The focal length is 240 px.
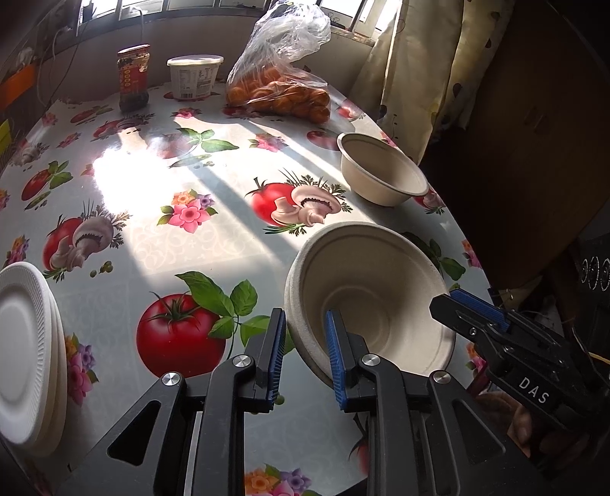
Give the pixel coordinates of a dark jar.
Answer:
(133, 76)

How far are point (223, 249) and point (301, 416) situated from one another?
0.483 feet

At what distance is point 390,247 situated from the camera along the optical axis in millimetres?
177

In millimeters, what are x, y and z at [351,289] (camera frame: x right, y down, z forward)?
(38, 26, 180)

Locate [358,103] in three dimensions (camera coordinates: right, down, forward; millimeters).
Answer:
(184, -507, 645)

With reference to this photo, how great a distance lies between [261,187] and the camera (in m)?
0.250

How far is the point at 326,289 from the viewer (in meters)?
0.167

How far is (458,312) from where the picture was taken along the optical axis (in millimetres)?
127

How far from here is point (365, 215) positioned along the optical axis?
270 millimetres

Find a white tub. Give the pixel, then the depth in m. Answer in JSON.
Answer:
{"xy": [194, 76], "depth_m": 0.312}

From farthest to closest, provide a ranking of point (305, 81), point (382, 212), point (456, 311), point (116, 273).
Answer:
point (305, 81) → point (382, 212) → point (116, 273) → point (456, 311)

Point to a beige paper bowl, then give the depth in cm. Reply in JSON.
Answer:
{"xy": [381, 289], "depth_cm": 18.4}

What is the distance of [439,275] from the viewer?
16.5cm

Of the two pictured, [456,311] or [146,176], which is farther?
[146,176]

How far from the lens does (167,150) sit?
0.820ft

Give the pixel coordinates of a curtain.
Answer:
(431, 57)

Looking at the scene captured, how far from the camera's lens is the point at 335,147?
1.156ft

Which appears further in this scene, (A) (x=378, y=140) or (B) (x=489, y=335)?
(A) (x=378, y=140)

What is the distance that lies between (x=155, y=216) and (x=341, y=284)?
183 millimetres

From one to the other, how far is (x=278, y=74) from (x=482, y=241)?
0.934 meters

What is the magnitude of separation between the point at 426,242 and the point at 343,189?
130 millimetres

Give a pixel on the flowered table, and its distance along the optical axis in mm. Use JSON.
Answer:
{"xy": [160, 237], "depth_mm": 182}
